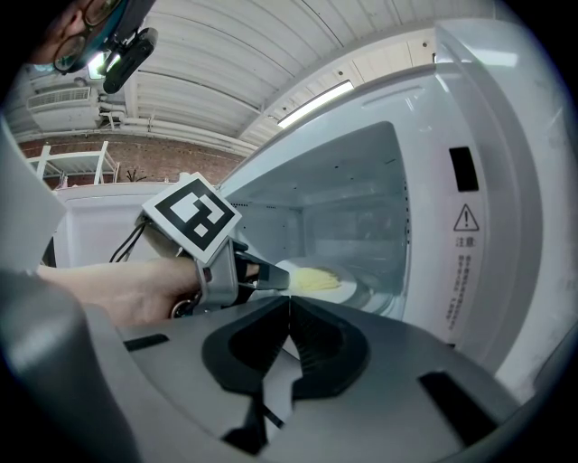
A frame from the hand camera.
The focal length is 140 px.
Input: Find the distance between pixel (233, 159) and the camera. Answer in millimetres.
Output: about 2287 millimetres
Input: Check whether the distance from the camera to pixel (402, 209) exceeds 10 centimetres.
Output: yes
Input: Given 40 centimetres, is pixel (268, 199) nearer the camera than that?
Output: yes
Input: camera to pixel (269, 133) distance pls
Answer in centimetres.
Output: about 218.7 centimetres
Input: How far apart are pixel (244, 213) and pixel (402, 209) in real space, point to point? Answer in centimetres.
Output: about 33.3 centimetres
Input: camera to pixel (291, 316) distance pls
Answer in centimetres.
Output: about 9.7 centimetres
